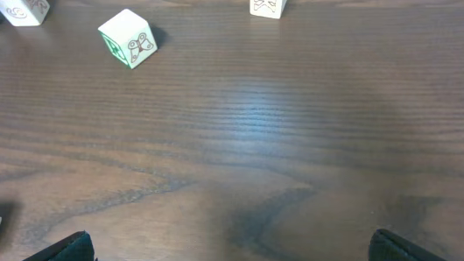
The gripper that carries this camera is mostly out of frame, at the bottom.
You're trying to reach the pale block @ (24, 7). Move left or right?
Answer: left
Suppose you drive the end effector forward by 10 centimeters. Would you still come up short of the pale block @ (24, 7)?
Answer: yep
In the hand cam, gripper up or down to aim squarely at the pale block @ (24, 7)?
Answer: up
